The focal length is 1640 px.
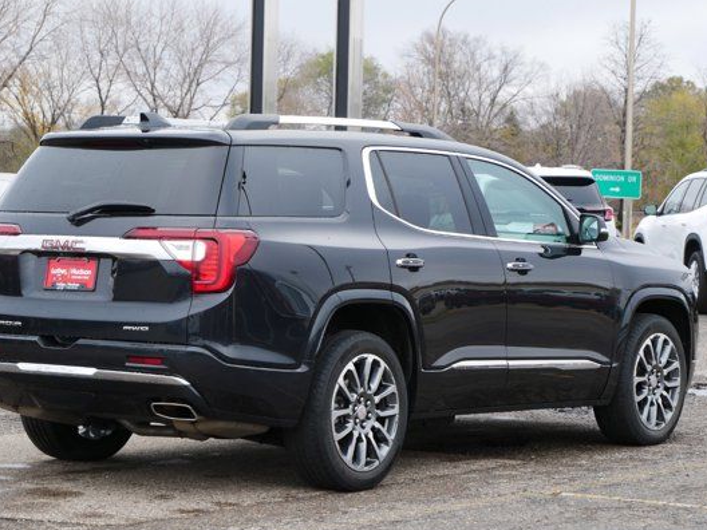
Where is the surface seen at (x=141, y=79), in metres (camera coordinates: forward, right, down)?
(65.87, -8.55, -7.47)

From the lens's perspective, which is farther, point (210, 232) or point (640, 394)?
point (640, 394)

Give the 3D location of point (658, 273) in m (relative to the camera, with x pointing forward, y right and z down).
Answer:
(9.37, 1.74, 0.05)

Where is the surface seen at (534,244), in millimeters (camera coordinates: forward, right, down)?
(8673, 960, -110)

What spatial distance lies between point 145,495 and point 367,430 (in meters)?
1.06

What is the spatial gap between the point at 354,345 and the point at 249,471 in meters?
1.08

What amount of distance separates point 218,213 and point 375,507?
4.75 ft

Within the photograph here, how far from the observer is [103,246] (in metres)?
7.21

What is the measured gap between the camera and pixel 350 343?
743 cm

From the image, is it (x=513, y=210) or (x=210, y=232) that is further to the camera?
(x=513, y=210)

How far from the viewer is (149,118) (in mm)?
7812

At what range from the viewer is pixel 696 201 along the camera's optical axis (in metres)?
21.7

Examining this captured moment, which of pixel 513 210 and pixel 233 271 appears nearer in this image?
pixel 233 271

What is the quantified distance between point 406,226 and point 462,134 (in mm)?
71039

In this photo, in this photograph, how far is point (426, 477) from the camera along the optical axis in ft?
26.2

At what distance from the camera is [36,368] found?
23.8 ft

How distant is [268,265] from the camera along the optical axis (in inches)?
281

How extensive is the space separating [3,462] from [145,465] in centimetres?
72

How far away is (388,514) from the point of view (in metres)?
6.88

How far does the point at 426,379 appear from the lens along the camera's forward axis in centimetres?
791

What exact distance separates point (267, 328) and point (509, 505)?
1303 mm
